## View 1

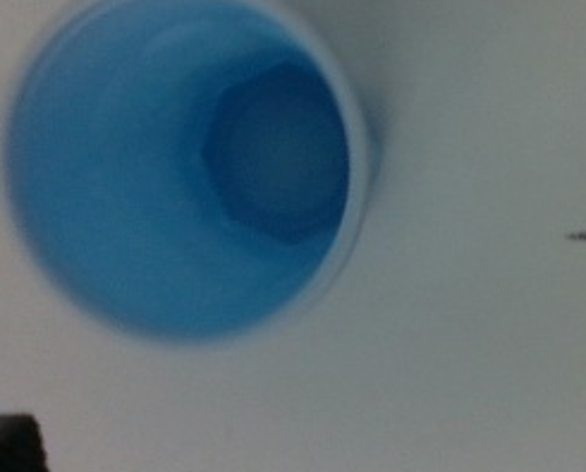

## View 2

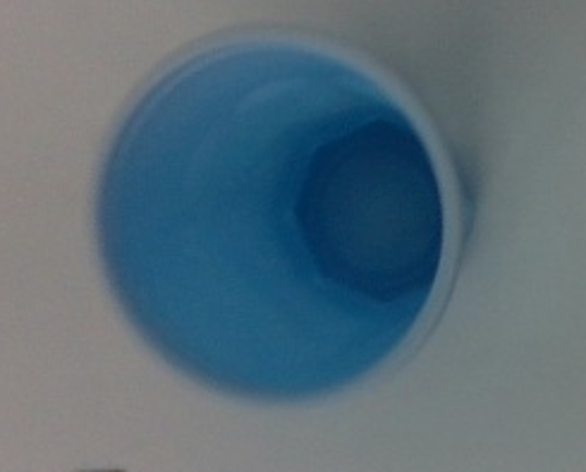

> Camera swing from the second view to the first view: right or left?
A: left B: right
B
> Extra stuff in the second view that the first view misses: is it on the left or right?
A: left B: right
A
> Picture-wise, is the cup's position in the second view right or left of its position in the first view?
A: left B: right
B
